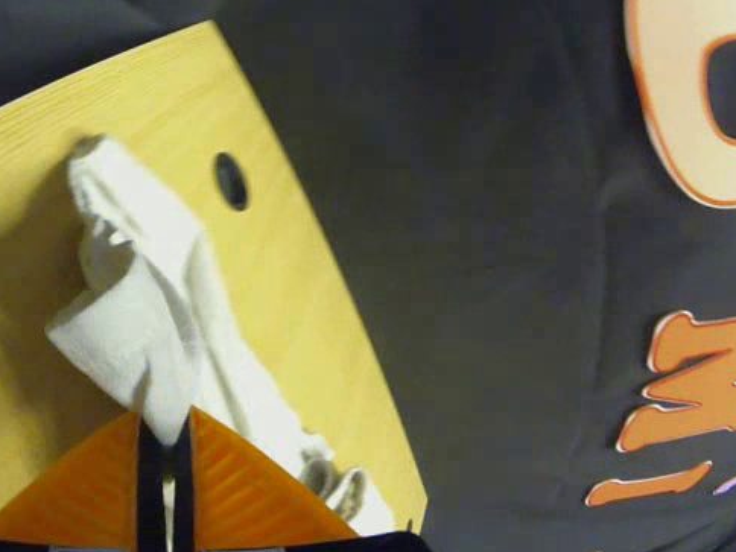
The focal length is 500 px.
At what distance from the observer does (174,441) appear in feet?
0.380

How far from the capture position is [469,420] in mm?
644

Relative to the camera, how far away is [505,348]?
547 mm

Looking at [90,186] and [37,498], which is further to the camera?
[90,186]

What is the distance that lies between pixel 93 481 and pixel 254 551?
44 millimetres

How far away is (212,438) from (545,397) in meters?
0.558

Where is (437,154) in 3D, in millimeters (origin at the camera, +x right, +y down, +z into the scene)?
(64, -112, 404)

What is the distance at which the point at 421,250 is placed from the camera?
0.475m

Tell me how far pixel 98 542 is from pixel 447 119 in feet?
1.269

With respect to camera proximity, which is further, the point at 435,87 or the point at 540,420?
the point at 540,420

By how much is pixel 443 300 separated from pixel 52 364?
0.400m

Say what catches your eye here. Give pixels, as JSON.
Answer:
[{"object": "trousers", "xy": [145, 297]}]

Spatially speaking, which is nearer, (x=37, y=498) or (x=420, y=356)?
(x=37, y=498)

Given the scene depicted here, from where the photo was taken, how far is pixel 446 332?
1.789 feet

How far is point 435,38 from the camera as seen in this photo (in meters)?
0.335

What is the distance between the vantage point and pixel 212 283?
0.862 feet

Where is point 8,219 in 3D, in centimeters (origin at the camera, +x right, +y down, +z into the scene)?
(-15.1, -2.5, 16.4)

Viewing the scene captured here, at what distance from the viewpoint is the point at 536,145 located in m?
0.387
